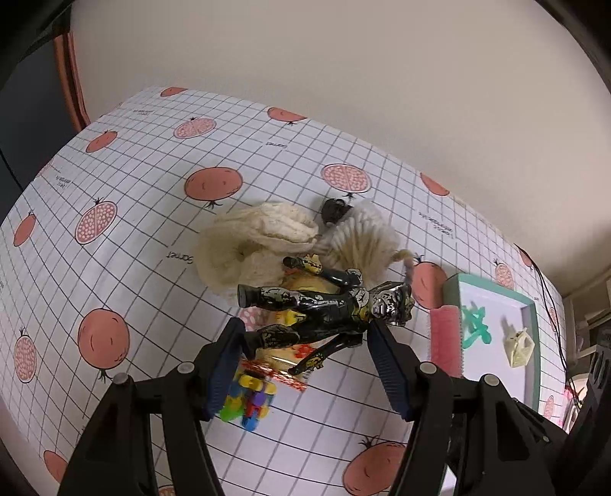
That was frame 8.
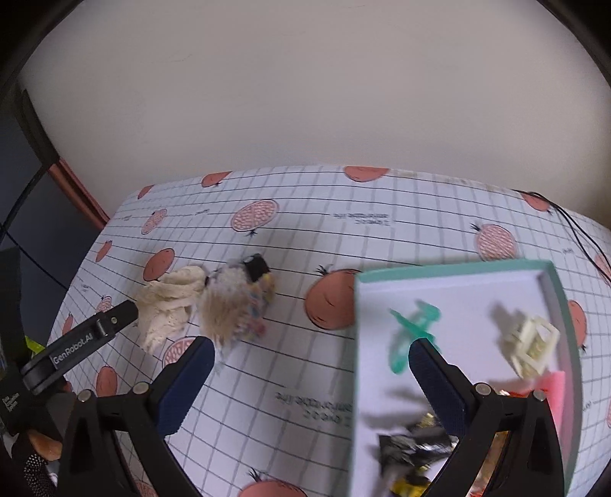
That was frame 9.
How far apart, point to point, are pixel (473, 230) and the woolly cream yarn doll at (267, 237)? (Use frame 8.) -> approx. 0.355 metres
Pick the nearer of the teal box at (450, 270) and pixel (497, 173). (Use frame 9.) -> the teal box at (450, 270)
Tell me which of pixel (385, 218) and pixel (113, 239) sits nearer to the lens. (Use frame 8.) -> pixel (113, 239)
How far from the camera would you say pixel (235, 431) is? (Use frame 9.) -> approx. 0.173 metres
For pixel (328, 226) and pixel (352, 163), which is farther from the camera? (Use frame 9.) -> pixel (352, 163)
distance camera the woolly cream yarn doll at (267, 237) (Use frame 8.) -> approx. 0.191 metres
